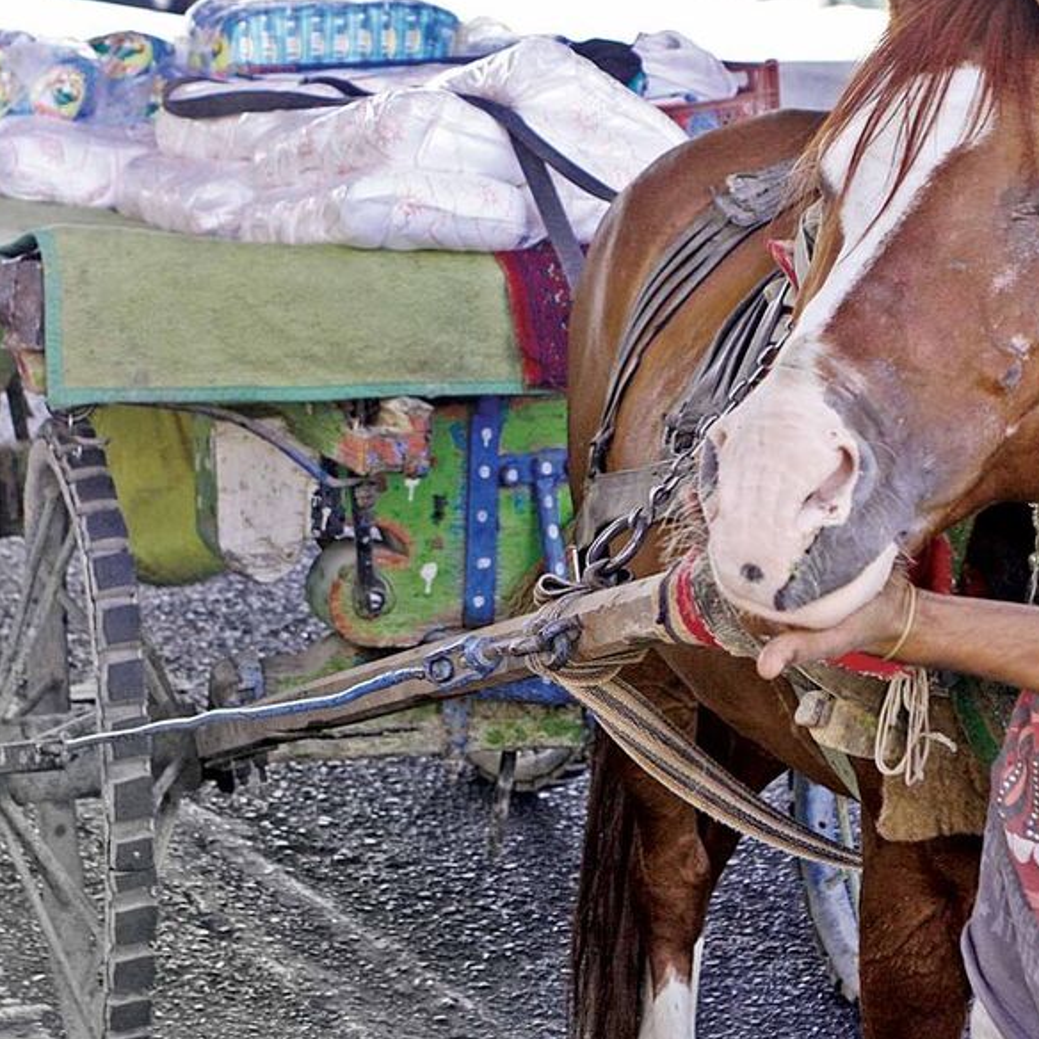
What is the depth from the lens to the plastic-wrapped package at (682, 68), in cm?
477.0
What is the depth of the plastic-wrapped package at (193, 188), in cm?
414.1
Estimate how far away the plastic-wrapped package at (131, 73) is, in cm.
480.5
